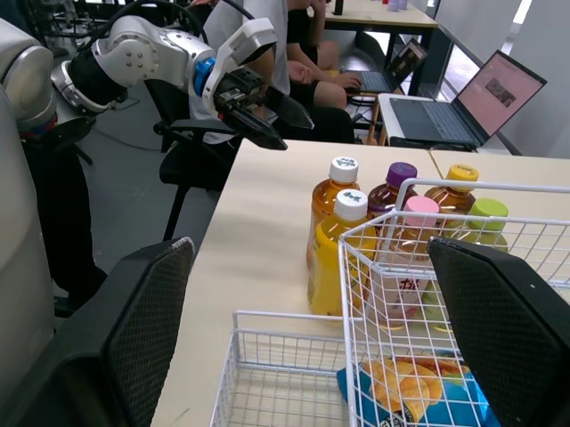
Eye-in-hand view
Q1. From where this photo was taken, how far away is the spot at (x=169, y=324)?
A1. approximately 3.2 inches

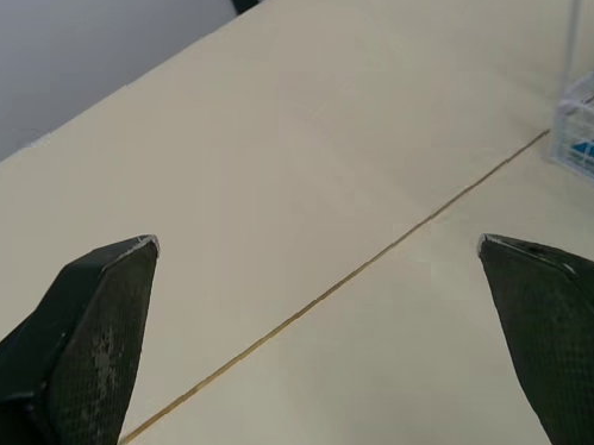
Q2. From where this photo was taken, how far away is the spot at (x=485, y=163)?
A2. approximately 13.1 inches

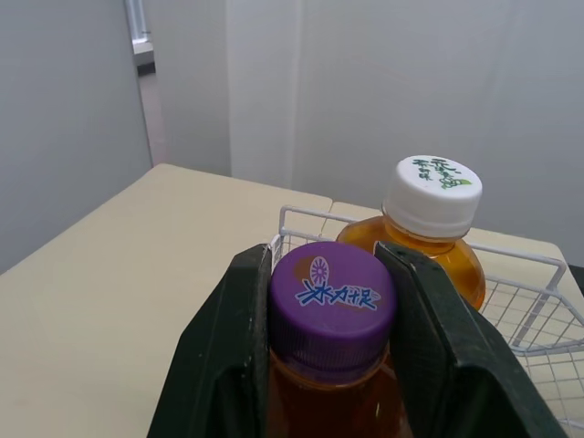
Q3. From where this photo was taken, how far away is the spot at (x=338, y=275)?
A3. approximately 3.3 inches

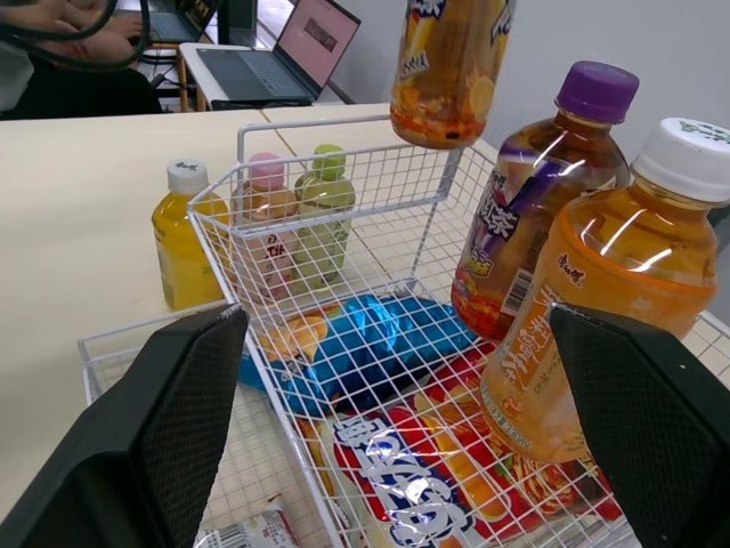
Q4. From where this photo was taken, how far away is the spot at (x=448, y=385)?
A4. approximately 14.8 inches

